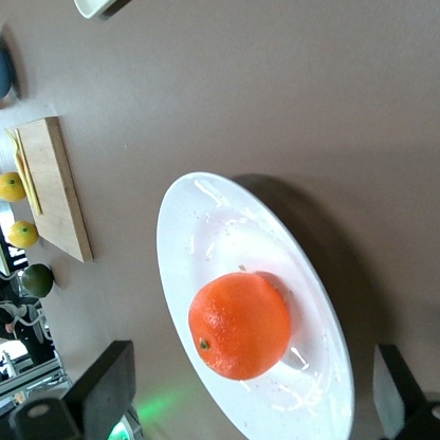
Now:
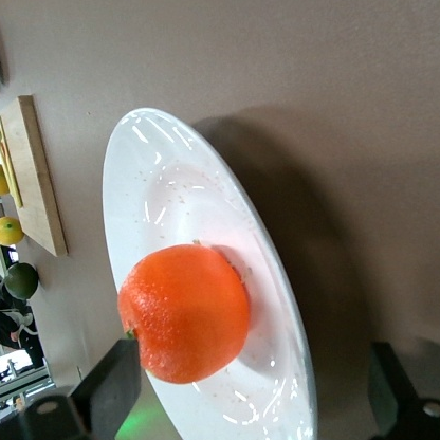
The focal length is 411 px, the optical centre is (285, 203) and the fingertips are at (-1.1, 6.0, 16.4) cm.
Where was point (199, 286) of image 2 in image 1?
[257, 307]
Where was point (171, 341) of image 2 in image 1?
[238, 349]
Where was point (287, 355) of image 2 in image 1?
[324, 354]
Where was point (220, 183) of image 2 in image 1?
[265, 223]
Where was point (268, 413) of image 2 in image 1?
[308, 399]
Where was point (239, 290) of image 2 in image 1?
[283, 307]
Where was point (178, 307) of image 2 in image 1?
[243, 324]
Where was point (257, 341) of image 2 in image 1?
[295, 344]
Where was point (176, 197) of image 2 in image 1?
[222, 230]
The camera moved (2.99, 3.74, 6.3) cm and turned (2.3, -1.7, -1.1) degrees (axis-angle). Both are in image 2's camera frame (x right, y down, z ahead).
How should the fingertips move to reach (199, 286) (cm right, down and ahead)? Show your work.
In image 1: (257, 307)
Lens distortion: small
Corrected for the turn = (257, 307) rotated by (-2.3, 1.7, 1.1) degrees = (267, 324)
Parallax in x = 267 - 199 = 68 px
Pixels from centre = 267 - 285 = -18 px
Depth = (focal length × move right - pixels from centre × move ahead) / parallax = (411 × 2.99 - (-18) × 6.3) / 68 = (1228.89 - (-113.4)) / 68 = 1342.29 / 68 = 19.7 cm
Right of the camera = (x - centre x) × depth / focal length = (199 - 285) × 19.7 / 411 = -4.1 cm
Down from the camera = (y - centre y) × depth / focal length = (286 - 203) × 19.7 / 411 = 4.0 cm
Offset = (right, down, depth) - fingertips = (-4.1, 4.0, 19.7) - (-1.1, 6.0, 16.4) = (-3.0, -2.0, 3.3) cm
Between the fingers? no
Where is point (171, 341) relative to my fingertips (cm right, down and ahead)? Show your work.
In image 1: (238, 349)
Lens distortion: small
Corrected for the turn = (238, 349) rotated by (-2.3, 1.7, 1.1) degrees = (247, 367)
Parallax in x = 247 - 171 = 76 px
Pixels from centre = 247 - 285 = -38 px
Depth = (focal length × move right - pixels from centre × move ahead) / parallax = (411 × 2.99 - (-38) × 6.3) / 76 = (1228.89 - (-239.4)) / 76 = 1468.29 / 76 = 19.3 cm
Right of the camera = (x - centre x) × depth / focal length = (171 - 285) × 19.3 / 411 = -5.4 cm
Down from the camera = (y - centre y) × depth / focal length = (341 - 203) × 19.3 / 411 = 6.5 cm
Offset = (right, down, depth) - fingertips = (-5.4, 6.5, 19.3) - (-1.1, 6.0, 16.4) = (-4.3, 0.5, 2.9) cm
Between the fingers? no
